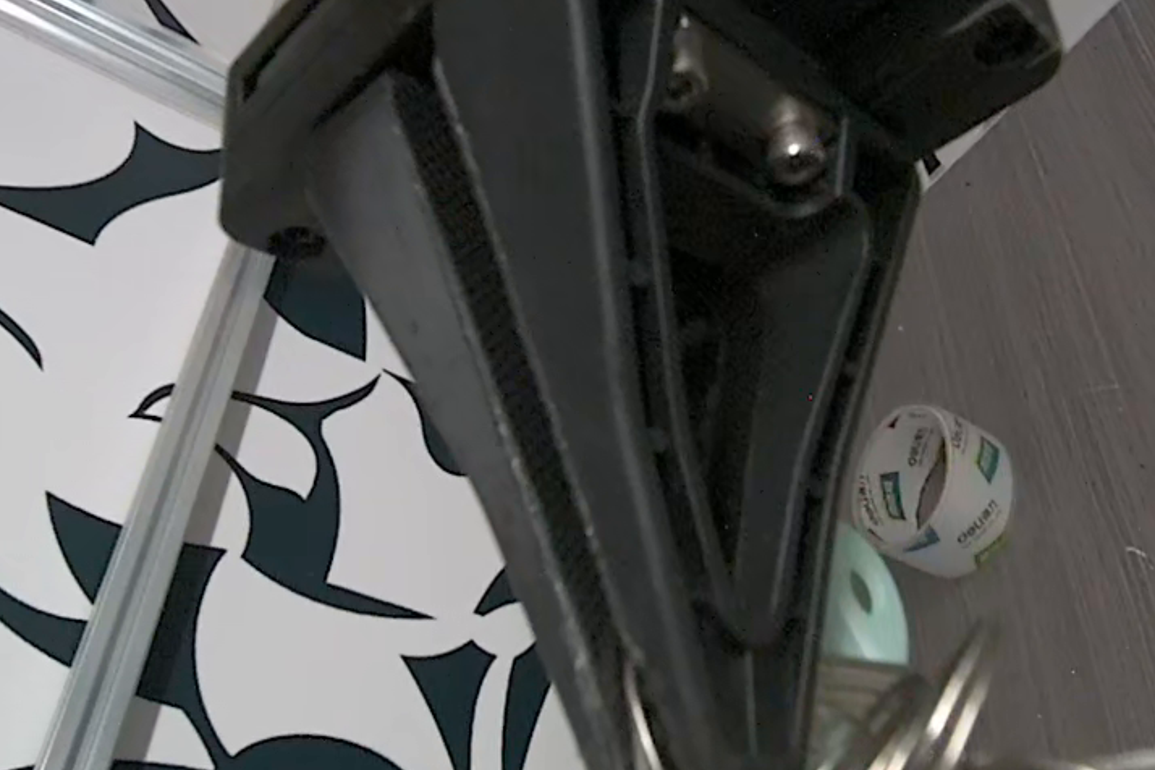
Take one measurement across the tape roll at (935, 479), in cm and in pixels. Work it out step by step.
True size ≈ 8.4 cm
Edges: (897, 562), (968, 422)
Apparent size = √((968 - 897)² + (562 - 422)²) = 157 px
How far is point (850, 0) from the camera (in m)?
0.132
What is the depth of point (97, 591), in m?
0.593
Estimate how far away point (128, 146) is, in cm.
76.2
